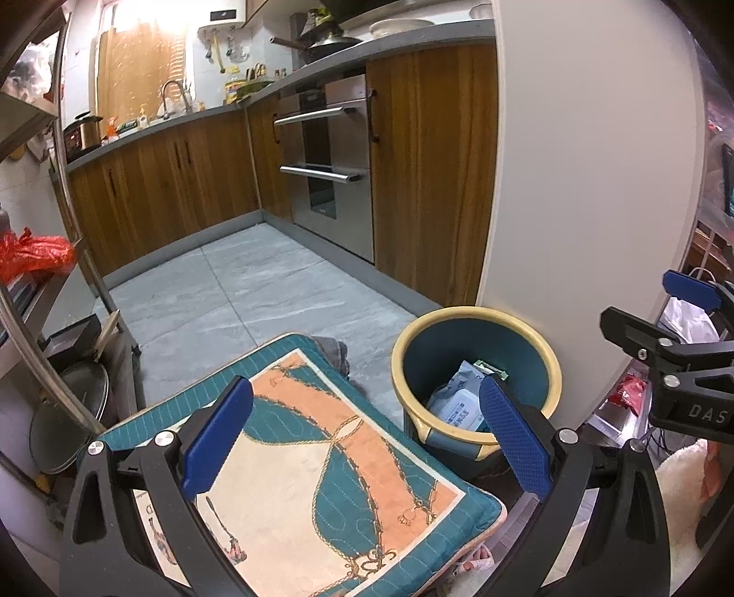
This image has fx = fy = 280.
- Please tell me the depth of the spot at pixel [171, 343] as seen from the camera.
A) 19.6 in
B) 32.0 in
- B
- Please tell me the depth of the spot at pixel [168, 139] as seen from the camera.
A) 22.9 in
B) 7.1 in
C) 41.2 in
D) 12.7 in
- C
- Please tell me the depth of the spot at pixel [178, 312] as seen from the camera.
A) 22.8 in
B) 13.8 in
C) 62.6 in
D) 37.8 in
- D
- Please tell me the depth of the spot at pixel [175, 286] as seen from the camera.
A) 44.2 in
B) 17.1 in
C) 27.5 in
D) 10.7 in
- A
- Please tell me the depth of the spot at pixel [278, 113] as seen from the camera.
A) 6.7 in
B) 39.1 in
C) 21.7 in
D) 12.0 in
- B
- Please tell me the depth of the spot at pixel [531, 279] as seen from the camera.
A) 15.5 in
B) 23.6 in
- A
